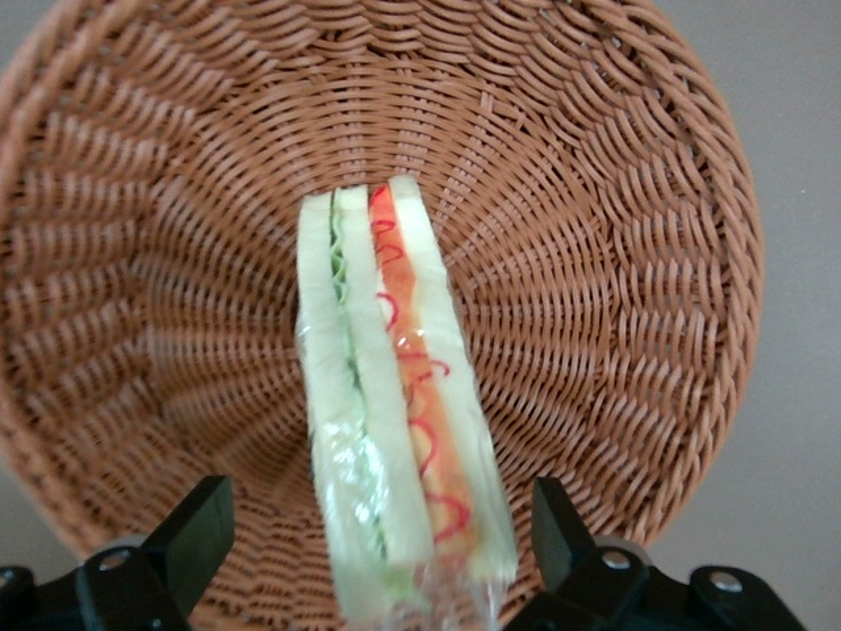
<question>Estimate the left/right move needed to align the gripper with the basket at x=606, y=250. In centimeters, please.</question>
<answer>right 9.5 centimeters</answer>
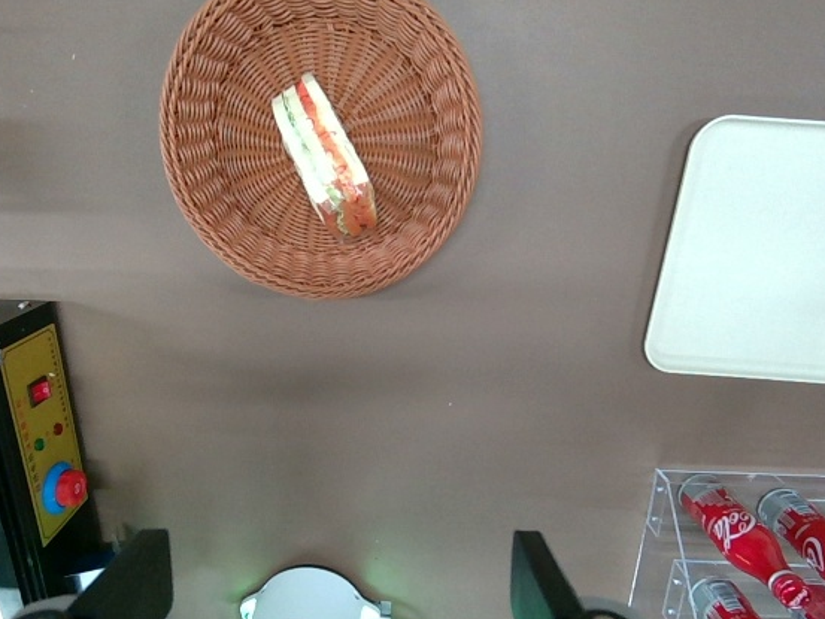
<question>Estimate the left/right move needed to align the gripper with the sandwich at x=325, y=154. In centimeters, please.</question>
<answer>left 3.9 centimeters</answer>
